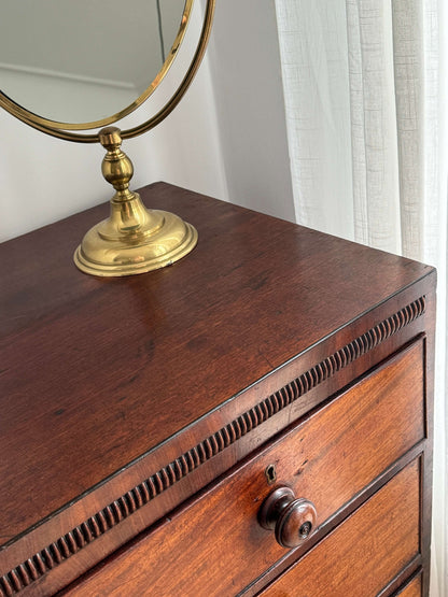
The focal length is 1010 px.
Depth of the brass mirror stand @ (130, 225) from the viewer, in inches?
About 44.7in from the camera.

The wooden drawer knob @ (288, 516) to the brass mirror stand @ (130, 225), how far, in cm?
38.1cm

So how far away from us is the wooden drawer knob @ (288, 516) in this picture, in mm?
953mm or so.

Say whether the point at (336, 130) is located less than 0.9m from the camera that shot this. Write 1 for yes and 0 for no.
0

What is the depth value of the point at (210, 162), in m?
Depth: 1.444m.

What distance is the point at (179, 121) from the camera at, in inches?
Approximately 54.2in.

